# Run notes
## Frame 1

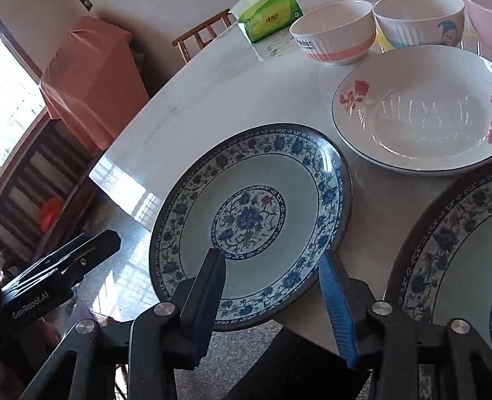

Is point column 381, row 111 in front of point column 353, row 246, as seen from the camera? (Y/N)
N.
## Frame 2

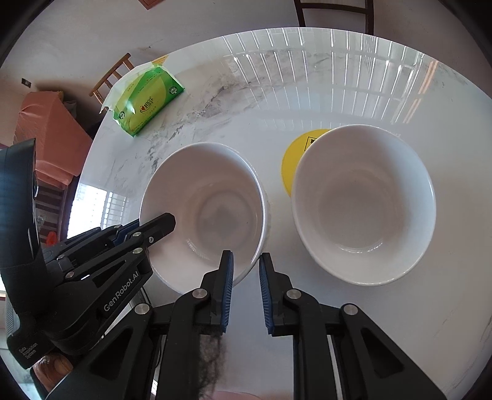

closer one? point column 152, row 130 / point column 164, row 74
Point column 164, row 74.
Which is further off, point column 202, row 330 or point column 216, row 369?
Point column 216, row 369.
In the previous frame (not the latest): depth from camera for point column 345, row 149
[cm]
22.7 cm.
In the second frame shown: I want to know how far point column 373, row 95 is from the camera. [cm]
17.1 cm.
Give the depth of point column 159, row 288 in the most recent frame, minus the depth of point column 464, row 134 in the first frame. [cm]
5.3 cm.
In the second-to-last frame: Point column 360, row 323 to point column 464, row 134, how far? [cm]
19.3 cm.
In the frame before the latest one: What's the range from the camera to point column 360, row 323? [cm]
7.0 cm.
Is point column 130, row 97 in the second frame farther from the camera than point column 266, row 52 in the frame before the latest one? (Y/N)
N.
